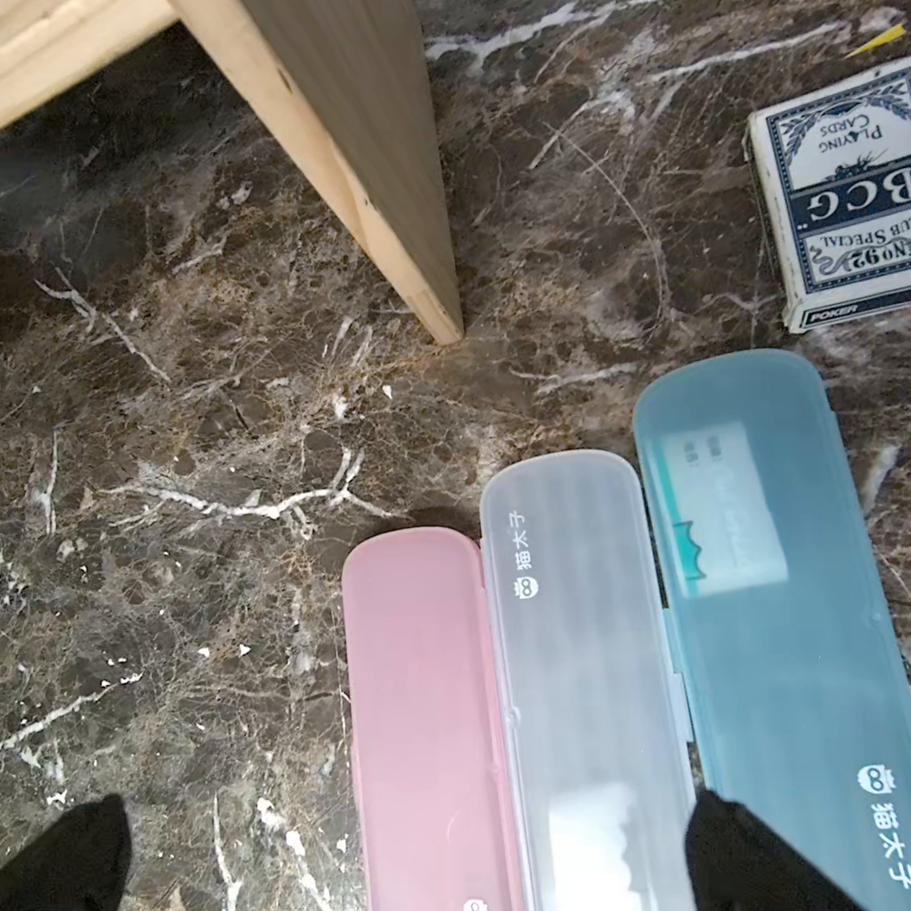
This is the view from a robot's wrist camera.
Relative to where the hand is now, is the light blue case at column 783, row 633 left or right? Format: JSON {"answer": "right"}
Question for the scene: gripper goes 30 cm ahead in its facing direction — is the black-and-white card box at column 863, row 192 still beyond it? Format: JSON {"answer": false}
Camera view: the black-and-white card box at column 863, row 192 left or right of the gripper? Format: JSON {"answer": "right"}
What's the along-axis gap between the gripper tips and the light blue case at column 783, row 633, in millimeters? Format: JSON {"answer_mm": 123}
